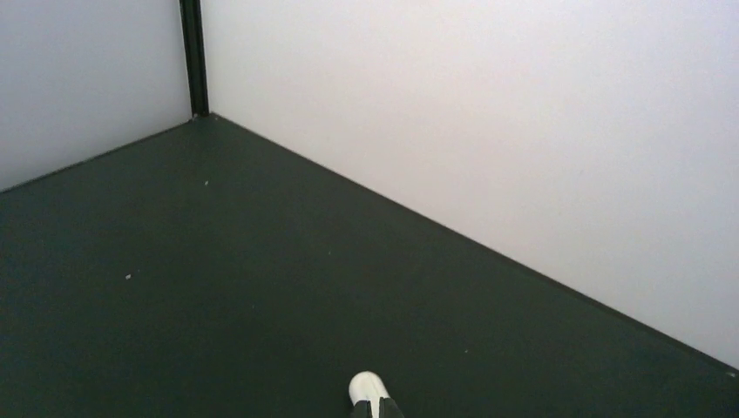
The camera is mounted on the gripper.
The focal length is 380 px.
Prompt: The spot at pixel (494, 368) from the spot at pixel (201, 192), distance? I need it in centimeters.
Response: 53.8 cm

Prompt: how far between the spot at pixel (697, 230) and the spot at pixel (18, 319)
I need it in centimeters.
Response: 86.0 cm

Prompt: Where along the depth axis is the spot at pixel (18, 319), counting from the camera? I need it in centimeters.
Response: 43.1 cm

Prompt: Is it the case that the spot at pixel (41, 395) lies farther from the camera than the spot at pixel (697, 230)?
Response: No

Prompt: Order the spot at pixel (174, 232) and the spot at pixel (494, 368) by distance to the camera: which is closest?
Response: The spot at pixel (494, 368)

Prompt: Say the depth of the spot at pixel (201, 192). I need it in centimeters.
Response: 65.6 cm

